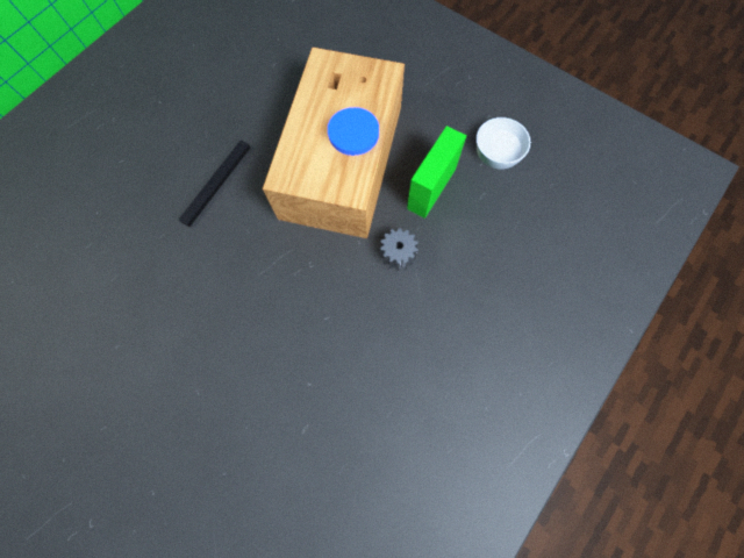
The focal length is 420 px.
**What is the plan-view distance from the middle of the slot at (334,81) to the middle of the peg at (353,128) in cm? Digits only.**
6.0

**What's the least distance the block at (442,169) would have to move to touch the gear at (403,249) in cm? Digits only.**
2.8

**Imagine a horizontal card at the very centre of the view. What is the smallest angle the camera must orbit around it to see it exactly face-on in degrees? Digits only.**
18

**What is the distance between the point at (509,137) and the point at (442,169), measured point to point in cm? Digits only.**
12.0

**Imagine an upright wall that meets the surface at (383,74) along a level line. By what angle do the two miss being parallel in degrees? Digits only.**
90

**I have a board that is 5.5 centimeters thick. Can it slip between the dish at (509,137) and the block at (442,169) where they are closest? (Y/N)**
N.

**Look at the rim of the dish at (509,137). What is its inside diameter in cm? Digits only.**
5.1

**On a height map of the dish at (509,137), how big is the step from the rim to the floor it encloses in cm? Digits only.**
1.4

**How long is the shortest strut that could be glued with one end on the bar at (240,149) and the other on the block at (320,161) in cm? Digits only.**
5.2

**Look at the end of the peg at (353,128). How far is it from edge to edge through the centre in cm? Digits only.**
4.5

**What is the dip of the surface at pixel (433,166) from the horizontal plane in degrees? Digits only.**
0

